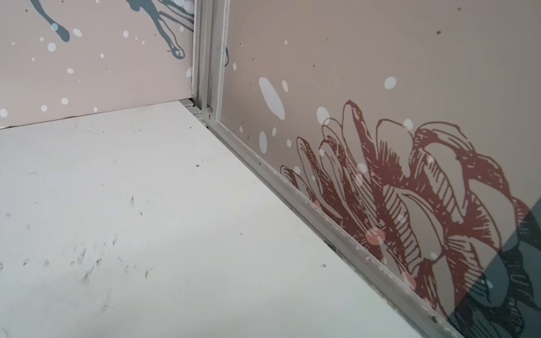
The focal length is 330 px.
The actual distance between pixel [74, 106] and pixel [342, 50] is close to thirty-seven centimetres.
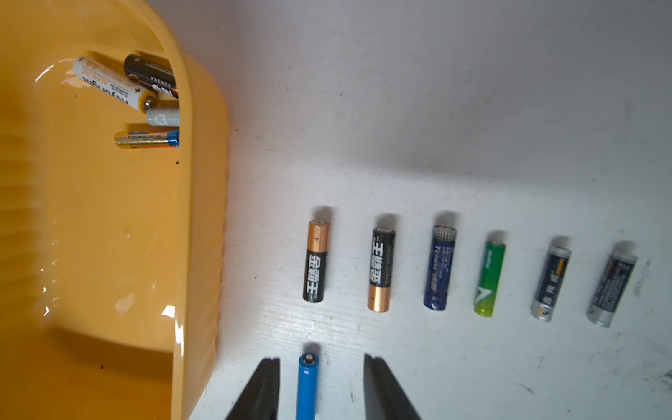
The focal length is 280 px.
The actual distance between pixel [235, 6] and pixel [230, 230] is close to thirteen centimetres.
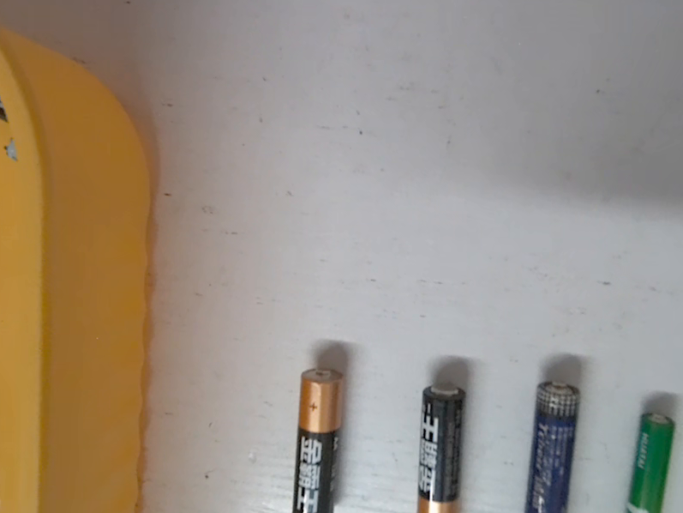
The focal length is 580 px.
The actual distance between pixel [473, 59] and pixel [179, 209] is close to eleven centimetres.
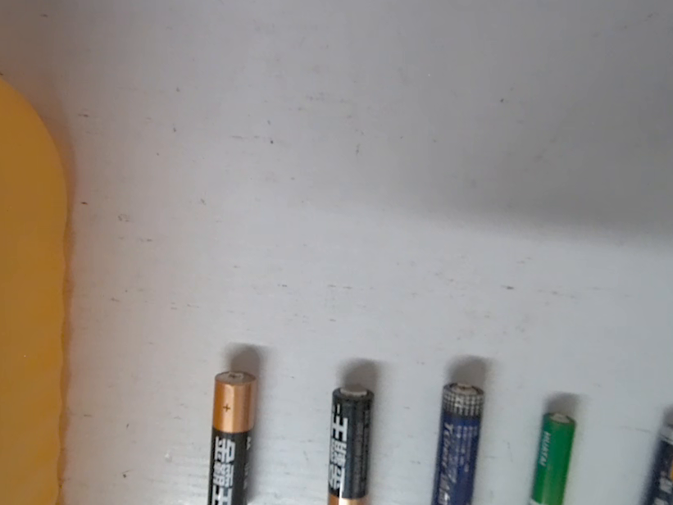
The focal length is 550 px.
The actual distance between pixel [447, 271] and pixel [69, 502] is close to sixteen centimetres.
